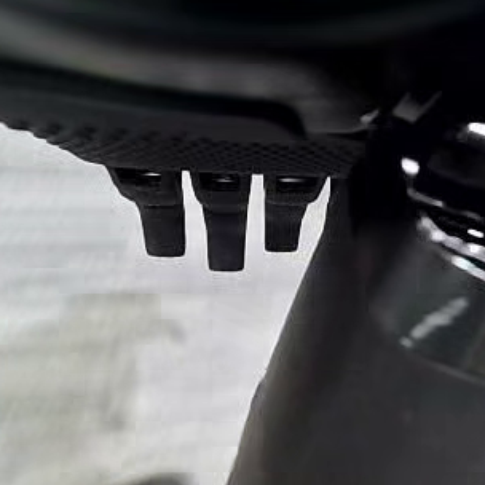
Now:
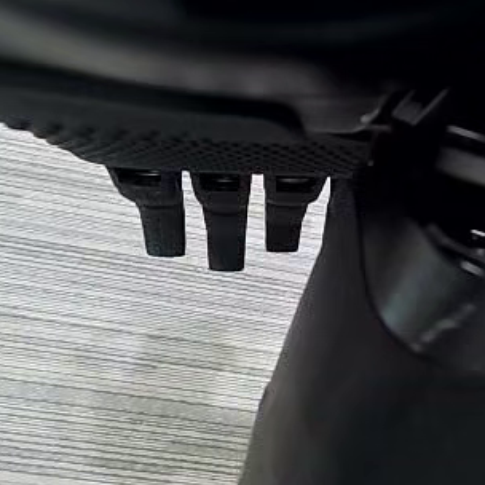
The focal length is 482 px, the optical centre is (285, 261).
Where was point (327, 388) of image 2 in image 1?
on the gripper
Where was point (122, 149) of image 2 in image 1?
on the gripper
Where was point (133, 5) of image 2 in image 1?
on the gripper
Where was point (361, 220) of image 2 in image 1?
on the gripper
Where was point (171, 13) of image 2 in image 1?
on the gripper
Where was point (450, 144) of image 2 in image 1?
on the gripper
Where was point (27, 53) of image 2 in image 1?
on the gripper
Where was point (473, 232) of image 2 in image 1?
on the gripper
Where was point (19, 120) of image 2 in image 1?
on the gripper
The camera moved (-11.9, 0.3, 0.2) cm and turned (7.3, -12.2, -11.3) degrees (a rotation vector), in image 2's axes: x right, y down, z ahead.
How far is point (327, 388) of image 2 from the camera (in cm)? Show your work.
Same point in image 1: it moves with the camera, so can't triangulate
Depth ≈ 6.9 cm
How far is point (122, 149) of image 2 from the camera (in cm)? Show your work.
Same point in image 1: it moves with the camera, so can't triangulate
Depth ≈ 7.6 cm
